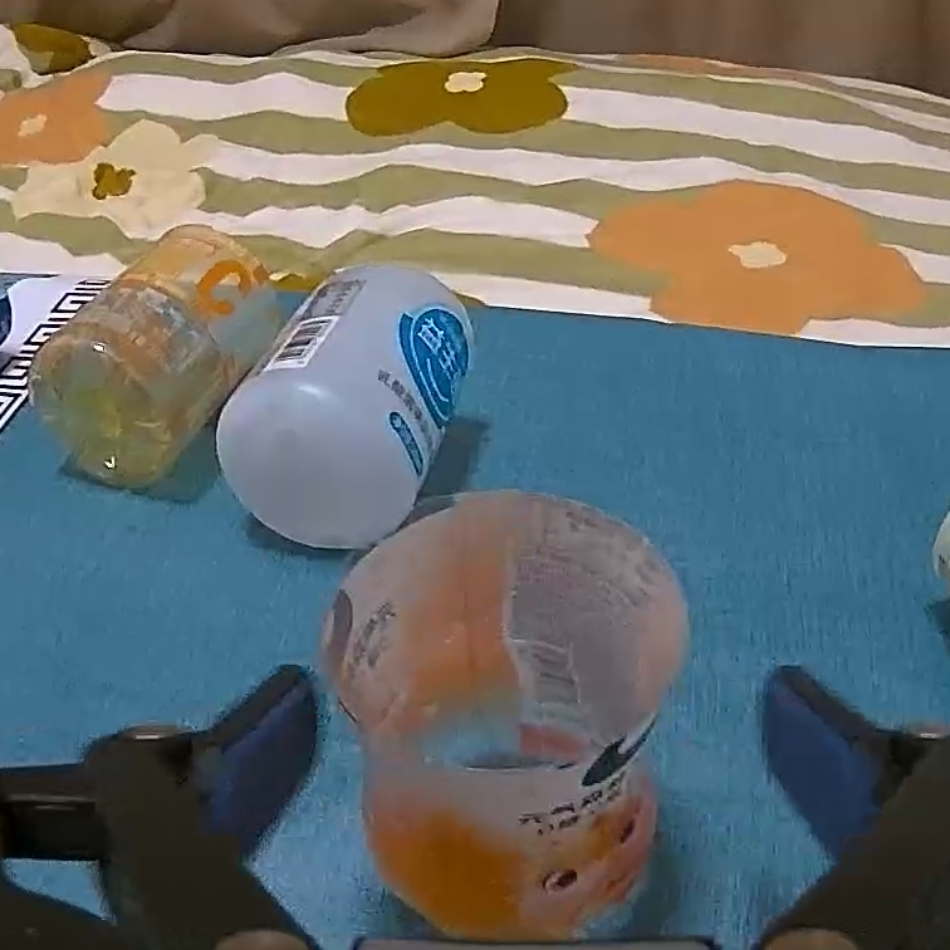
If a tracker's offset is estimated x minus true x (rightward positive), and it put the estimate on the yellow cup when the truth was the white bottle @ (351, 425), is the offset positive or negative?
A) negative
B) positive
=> A
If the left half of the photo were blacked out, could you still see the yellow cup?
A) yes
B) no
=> B
